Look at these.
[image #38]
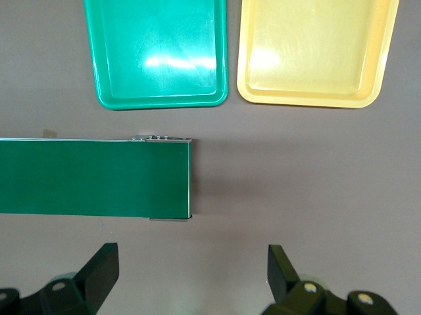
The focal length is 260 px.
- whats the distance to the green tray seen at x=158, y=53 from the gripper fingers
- Estimated at 42.6 cm.
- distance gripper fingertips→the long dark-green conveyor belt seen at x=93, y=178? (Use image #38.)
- 38.1 cm from the fingertips.
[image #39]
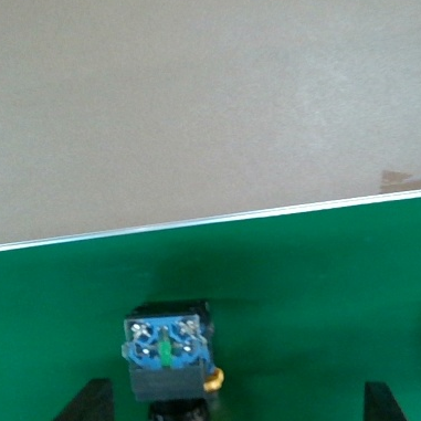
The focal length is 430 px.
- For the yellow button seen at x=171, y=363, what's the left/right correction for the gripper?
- 3.0 cm to the left, approximately.
